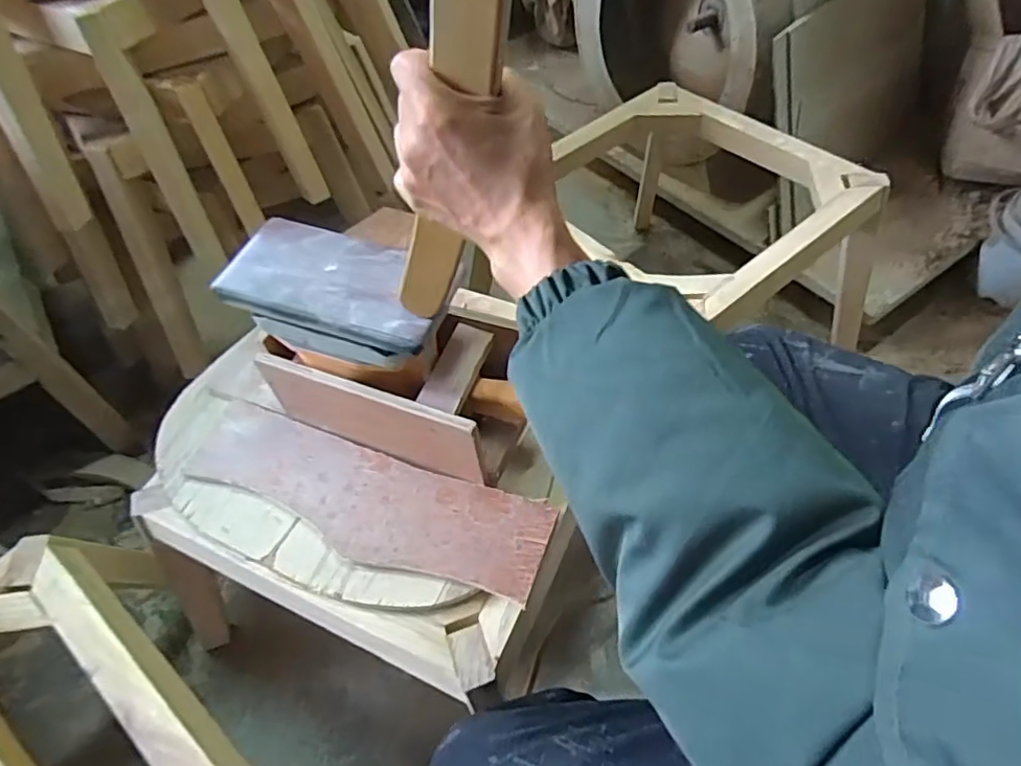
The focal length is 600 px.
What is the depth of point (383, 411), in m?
0.614
